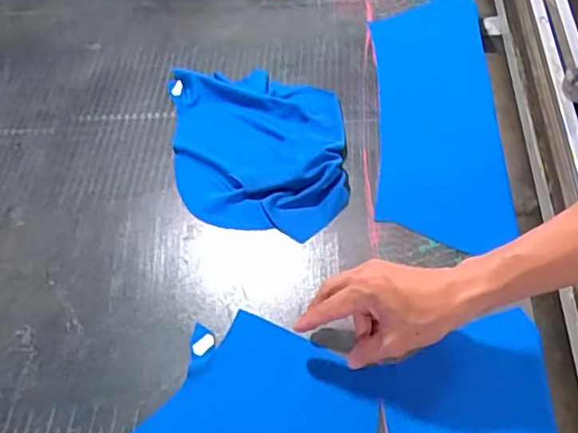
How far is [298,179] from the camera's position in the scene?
0.719 meters

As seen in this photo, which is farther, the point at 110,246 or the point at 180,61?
the point at 180,61

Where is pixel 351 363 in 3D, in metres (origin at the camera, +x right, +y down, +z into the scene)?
(0.060, 0.136, 0.603)

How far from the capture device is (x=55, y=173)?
0.783 m

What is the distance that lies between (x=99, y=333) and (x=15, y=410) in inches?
3.70

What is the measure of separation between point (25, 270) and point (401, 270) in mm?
401

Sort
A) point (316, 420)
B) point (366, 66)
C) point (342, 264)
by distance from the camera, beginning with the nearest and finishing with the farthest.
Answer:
point (316, 420) → point (342, 264) → point (366, 66)

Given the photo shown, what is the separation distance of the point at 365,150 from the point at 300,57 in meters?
0.179

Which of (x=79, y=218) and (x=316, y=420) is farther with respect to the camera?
(x=79, y=218)

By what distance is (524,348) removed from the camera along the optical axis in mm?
587

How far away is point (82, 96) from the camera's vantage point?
2.805 ft

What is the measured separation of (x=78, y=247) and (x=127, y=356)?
14.4 cm

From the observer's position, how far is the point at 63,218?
744 mm

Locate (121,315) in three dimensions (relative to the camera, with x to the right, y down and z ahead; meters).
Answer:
(-0.165, 0.098, 0.670)

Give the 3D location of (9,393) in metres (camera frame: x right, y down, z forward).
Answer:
(-0.255, 0.163, 0.638)

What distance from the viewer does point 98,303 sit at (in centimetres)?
68.1

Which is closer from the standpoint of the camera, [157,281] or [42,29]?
[157,281]

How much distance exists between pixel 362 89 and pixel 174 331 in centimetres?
38.0

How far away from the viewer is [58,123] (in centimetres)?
82.6

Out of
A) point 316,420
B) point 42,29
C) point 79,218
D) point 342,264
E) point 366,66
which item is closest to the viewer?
point 316,420

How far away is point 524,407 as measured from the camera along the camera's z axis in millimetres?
564

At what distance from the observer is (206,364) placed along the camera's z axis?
24.63 inches

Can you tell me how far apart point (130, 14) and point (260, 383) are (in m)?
0.588
